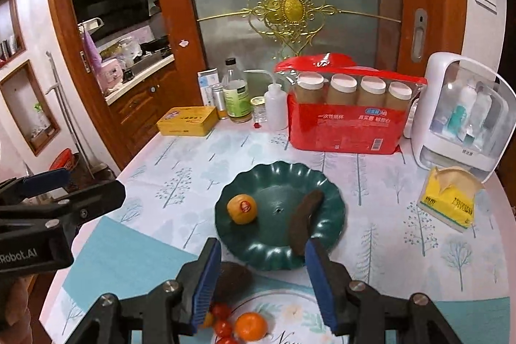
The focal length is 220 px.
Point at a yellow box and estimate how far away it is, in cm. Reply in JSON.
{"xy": [181, 120], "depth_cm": 62.7}
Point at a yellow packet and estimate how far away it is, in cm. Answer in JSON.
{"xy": [447, 198], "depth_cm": 33.1}
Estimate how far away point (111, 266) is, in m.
0.369
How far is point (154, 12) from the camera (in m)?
1.548
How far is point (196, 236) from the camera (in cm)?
40.8
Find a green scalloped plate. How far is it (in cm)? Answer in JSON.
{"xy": [277, 186], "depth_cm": 46.5}
